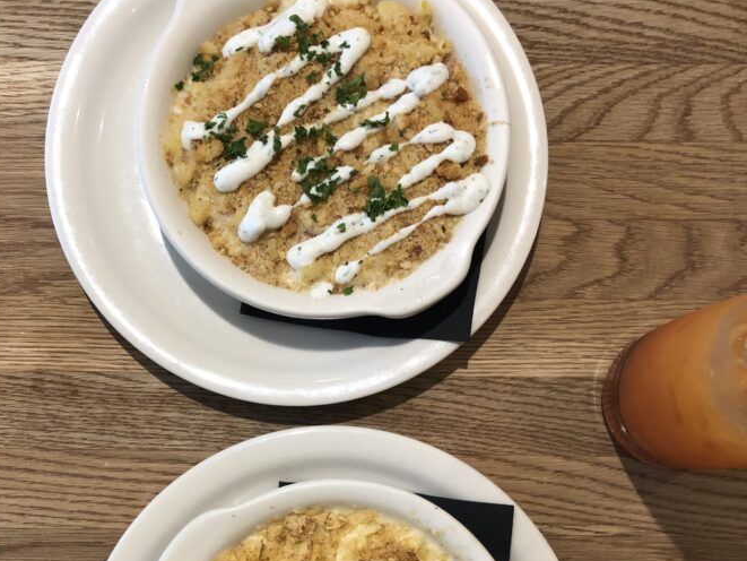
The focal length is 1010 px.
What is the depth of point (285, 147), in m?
0.519
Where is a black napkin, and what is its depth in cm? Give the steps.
Position in the image: (409, 327)
Edges: (243, 313), (474, 305)
Size in the image = √((474 − 243)² + (313 − 305)²) = 231 px
True size ≈ 11.8 cm
Depth = focal length × true size ÷ size in the image = 1010 × 11.8 ÷ 231 = 51.6 cm
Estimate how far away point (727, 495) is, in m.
0.542
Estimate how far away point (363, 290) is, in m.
0.511
